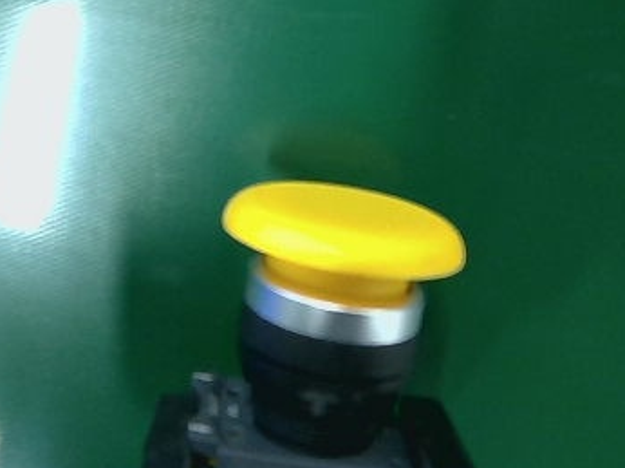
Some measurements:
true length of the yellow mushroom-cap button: 4 centimeters
